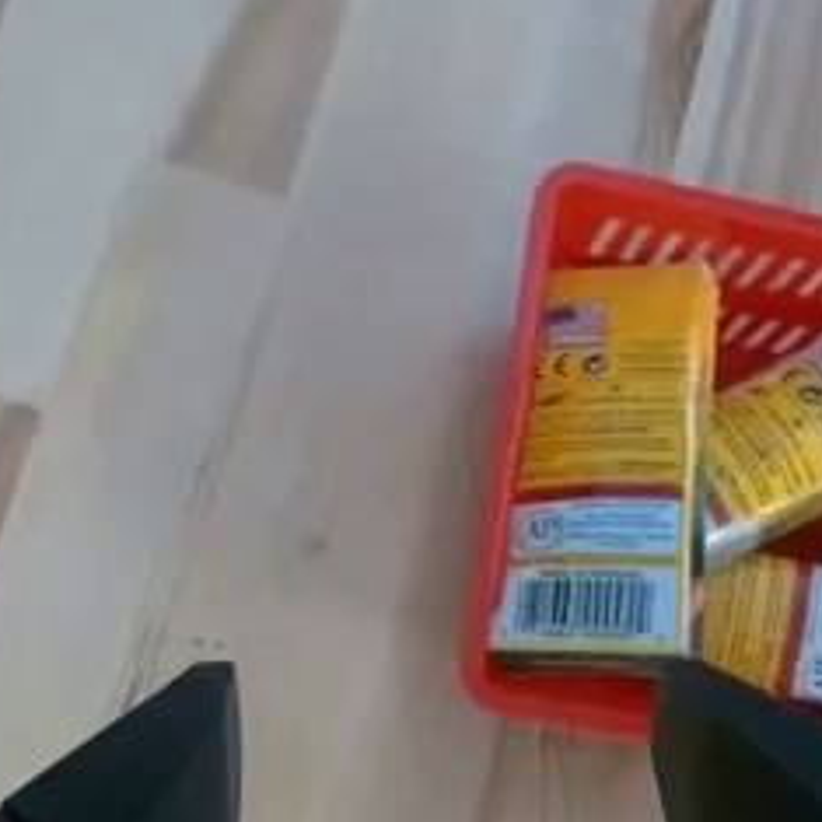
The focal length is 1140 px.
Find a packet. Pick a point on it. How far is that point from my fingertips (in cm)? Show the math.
Where the fingertips would meet: at (471, 699), depth ≈ 10.9 cm
Packet: at (599, 578), depth ≈ 21.2 cm
Ahead = object depth - fingertip depth = 21.2 - 10.9 = 10.3 cm
Right of the fingertips ≈ 3.4 cm
Down from the fingertips ≈ -0.5 cm
Total distance = √(ahead² + right² + down²) = √(10.3² + 3.4² + (-0.5)²) = 10.9 cm
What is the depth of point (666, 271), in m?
0.248
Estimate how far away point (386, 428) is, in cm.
27.8
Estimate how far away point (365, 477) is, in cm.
27.5
